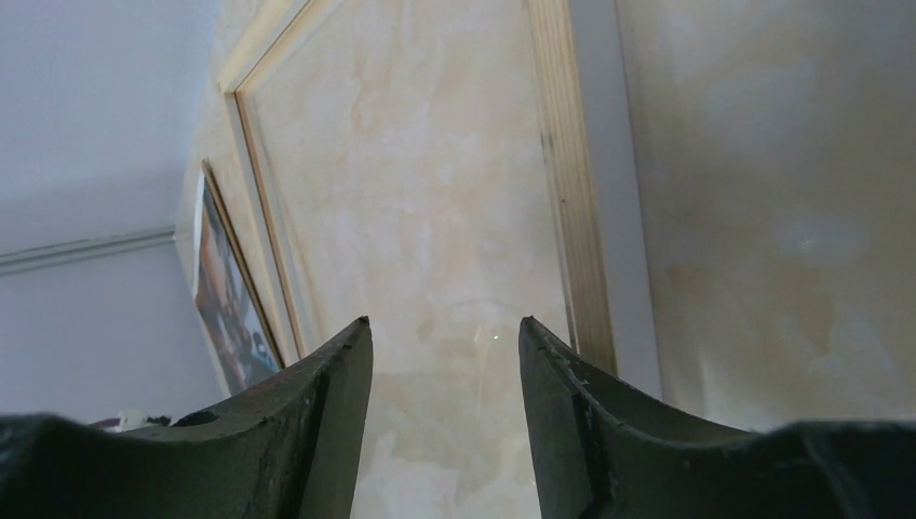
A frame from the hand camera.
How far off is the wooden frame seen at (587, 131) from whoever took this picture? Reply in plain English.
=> The camera is 5.1 inches from the wooden frame seen at (587, 131).
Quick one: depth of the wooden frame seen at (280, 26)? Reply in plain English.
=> I'd say 11.0 inches.
